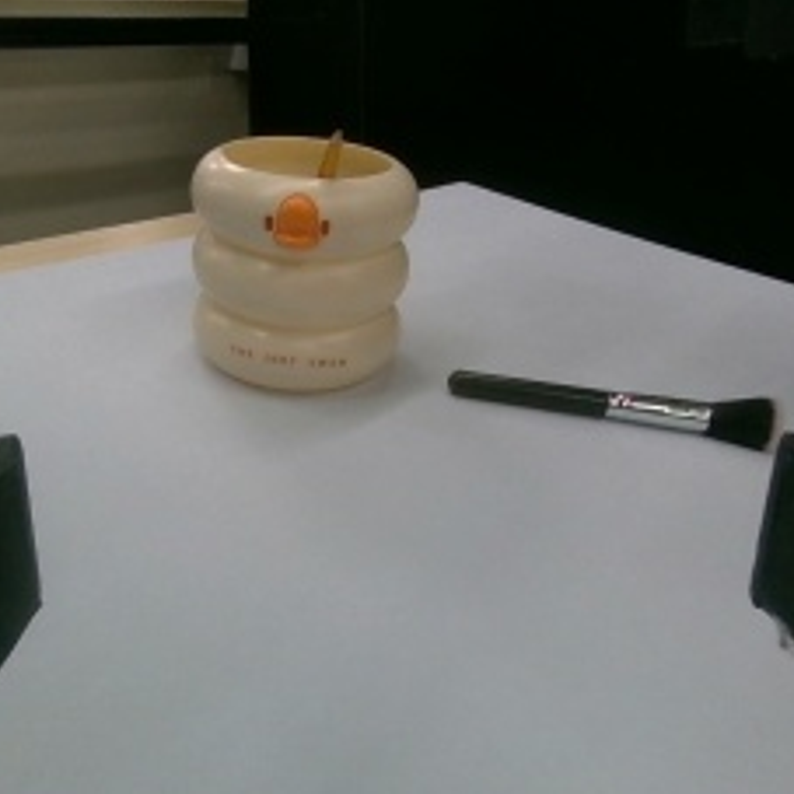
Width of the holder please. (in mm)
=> 99
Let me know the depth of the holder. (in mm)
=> 322
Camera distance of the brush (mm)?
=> 351
